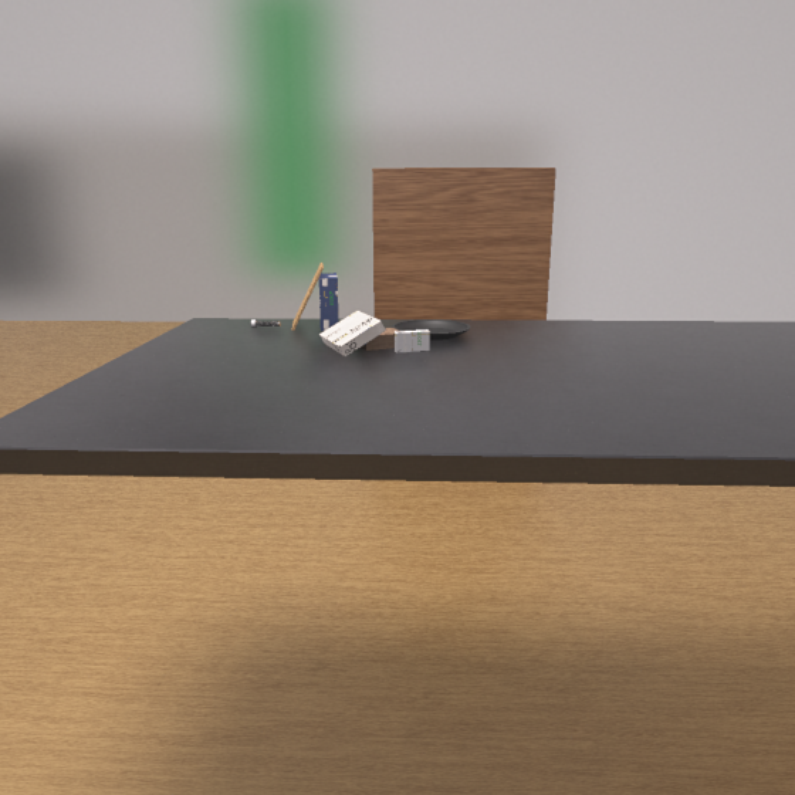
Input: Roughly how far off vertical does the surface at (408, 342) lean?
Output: ~0 deg
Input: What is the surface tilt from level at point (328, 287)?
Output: ~90 deg
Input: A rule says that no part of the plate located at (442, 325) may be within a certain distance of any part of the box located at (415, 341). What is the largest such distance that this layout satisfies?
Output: ~49mm
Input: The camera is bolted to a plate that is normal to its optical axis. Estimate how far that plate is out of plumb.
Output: ~17 deg
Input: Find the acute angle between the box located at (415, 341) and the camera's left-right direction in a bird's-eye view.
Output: ~18 deg
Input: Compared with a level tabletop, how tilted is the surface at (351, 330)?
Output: ~27 deg
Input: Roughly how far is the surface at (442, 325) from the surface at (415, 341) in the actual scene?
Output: ~195mm
